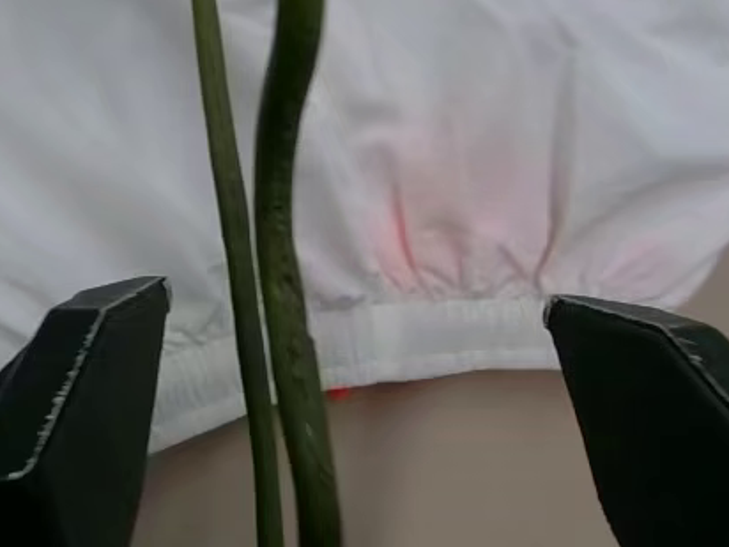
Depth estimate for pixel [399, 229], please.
Roughly 9.5 in
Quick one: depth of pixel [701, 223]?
Roughly 10.9 in
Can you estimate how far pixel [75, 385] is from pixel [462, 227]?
Roughly 7.8 in
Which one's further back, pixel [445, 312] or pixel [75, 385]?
Pixel [445, 312]
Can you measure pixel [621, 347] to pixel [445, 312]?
Roughly 6.2 in
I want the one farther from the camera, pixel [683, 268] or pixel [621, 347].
Pixel [683, 268]
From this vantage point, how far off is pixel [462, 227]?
Roughly 9.8 in
